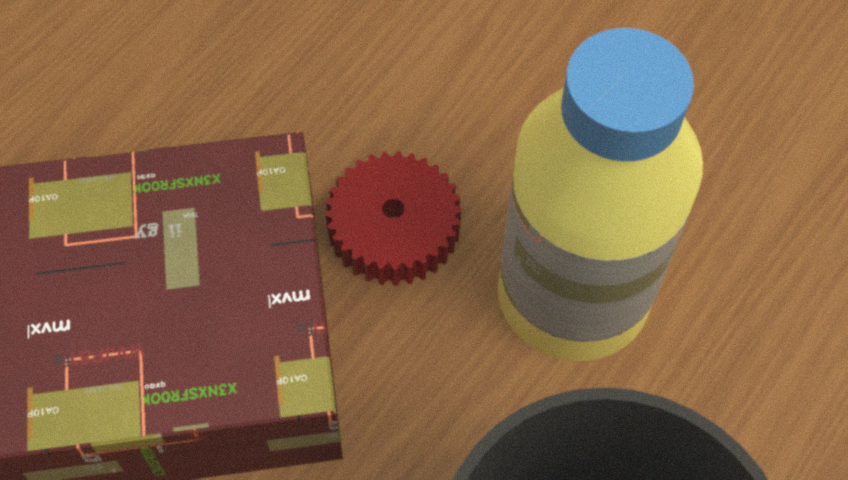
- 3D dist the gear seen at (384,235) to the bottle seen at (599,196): 10.1 centimetres
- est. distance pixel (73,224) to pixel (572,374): 15.6 centimetres
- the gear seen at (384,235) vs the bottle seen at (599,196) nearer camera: the bottle
